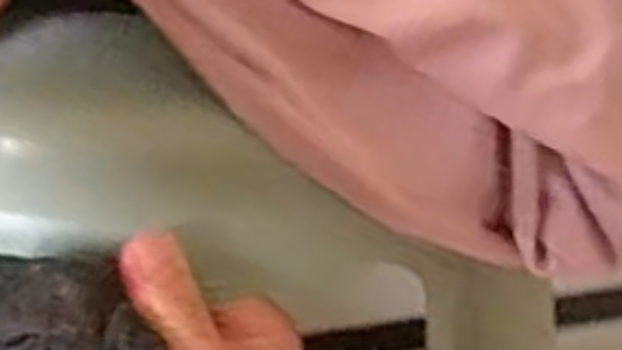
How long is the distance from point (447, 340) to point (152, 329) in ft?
0.43

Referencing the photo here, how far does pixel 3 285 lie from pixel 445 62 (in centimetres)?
14.1

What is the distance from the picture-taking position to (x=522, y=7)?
360mm

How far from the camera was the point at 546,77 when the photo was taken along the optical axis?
1.198ft

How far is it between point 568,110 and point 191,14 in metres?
0.11

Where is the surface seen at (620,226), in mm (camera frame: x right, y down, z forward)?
(95, 16, 384)

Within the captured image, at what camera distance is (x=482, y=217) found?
38.8cm

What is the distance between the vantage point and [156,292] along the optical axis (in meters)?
0.35

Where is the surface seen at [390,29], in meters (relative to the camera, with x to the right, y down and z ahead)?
(0.023, -0.041, 0.352)

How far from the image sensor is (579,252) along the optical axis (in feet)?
1.27

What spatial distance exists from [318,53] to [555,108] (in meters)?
0.07

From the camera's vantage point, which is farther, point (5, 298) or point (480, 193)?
point (480, 193)

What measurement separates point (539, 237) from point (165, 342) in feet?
0.40

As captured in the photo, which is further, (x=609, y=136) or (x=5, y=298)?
(x=609, y=136)

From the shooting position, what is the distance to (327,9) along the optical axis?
348mm

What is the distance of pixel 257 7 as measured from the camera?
0.35m

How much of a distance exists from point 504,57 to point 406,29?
0.03m

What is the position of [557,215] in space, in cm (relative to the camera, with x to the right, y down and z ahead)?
(7.6, 1.3, 38.6)

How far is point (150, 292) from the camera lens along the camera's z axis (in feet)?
1.15

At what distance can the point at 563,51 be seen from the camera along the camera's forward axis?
1.201ft
